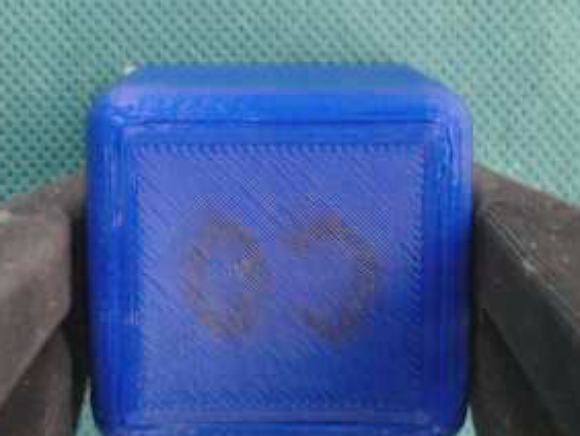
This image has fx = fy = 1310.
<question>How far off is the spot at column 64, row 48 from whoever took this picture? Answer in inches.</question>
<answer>6.7 in</answer>
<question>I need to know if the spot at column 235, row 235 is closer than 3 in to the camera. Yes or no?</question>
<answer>no</answer>
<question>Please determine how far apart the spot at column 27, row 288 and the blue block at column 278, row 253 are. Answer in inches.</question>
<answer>1.0 in</answer>
